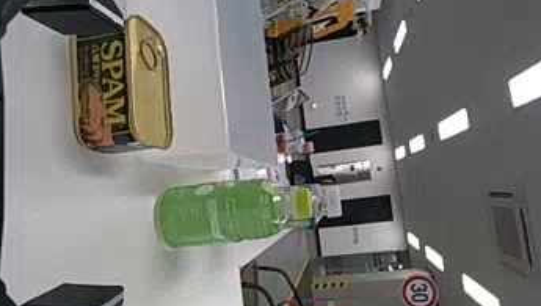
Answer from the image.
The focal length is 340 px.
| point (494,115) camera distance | 3.54 metres |
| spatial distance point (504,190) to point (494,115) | 0.82 metres |
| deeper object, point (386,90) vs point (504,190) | point (386,90) |
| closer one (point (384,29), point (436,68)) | point (436,68) |
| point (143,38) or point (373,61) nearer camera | point (143,38) |
